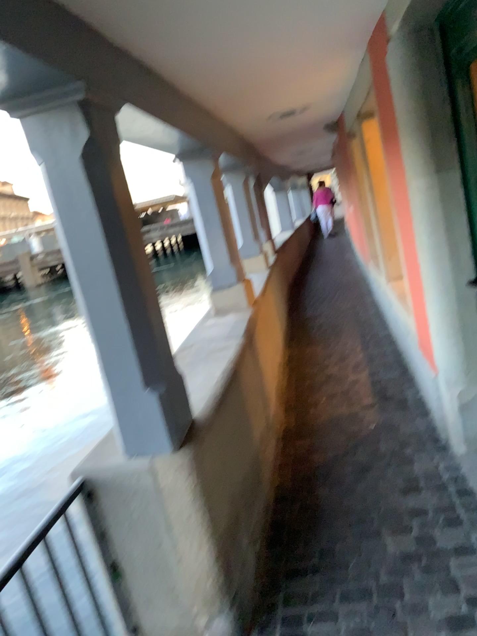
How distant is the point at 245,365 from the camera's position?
256cm

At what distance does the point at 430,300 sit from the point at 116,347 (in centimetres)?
164

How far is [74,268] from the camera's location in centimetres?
166

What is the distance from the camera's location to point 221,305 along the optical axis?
11.9 ft

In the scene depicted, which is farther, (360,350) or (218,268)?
(360,350)

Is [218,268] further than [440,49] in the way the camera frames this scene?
Yes

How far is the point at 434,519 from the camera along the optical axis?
7.10 ft

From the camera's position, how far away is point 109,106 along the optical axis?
5.36 feet

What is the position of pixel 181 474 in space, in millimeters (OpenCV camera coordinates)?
(-182, 533, 1733)

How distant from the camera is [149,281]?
1696mm

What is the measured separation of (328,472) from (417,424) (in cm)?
62

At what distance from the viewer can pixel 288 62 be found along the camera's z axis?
2.97m

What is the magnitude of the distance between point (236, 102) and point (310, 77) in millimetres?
533

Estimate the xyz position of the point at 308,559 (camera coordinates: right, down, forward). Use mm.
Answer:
(285, 999, 2139)

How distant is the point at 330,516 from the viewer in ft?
7.71

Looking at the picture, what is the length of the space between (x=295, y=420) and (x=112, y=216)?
2.16 metres

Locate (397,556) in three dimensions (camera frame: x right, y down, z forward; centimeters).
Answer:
(61, 93, 201)

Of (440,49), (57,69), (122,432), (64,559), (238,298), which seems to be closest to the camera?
(57,69)

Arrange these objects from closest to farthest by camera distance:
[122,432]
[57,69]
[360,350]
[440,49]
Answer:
[57,69]
[122,432]
[440,49]
[360,350]

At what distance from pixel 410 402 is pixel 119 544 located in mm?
2042

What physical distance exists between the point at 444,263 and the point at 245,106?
6.23 feet

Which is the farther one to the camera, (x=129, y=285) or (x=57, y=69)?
(x=129, y=285)

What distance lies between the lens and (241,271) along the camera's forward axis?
3785 mm
